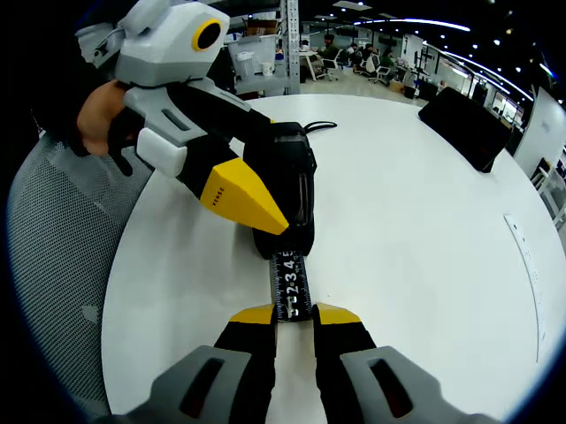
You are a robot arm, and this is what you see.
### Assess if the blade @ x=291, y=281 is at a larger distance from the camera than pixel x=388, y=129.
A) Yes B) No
B

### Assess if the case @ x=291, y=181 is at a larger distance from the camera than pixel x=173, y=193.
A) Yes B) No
B

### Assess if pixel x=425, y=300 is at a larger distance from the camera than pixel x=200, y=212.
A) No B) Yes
A

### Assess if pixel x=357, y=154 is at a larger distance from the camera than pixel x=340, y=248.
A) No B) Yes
B

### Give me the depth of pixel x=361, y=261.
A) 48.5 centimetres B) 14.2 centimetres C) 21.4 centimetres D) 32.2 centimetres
B

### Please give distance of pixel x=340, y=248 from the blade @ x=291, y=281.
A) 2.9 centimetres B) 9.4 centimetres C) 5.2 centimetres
C

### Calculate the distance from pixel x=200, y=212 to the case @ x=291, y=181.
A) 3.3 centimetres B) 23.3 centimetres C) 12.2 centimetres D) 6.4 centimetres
C

